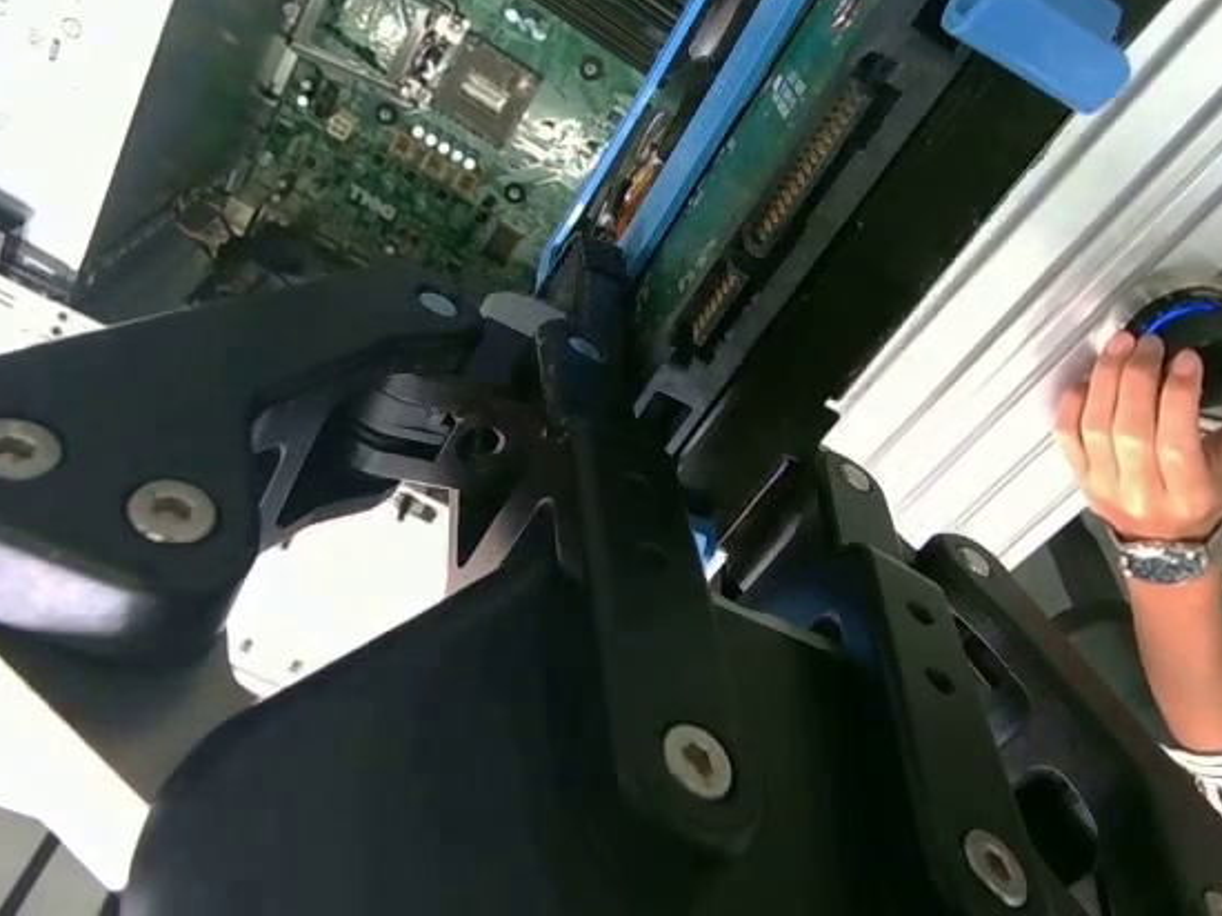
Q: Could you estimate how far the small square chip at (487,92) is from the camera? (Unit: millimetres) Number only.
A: 433
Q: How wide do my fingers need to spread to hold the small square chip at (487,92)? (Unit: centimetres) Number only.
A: 4
